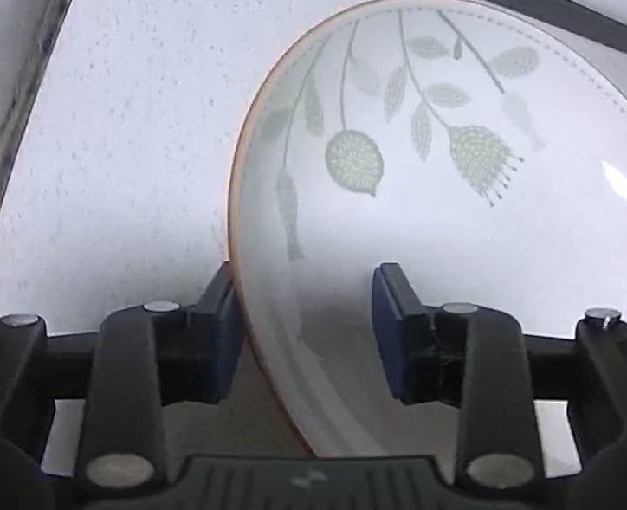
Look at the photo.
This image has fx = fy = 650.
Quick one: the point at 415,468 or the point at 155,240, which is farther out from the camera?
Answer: The point at 155,240.
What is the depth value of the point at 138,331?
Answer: 0.097 metres.
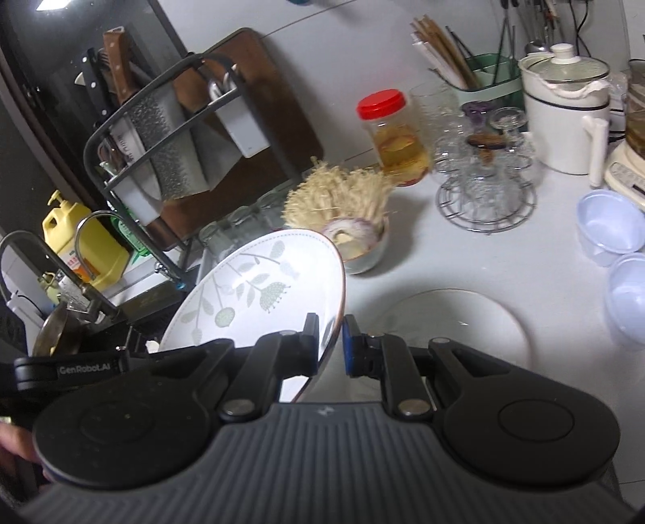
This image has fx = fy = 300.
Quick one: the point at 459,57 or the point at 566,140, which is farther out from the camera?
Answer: The point at 459,57.
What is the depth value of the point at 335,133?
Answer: 0.567 metres.
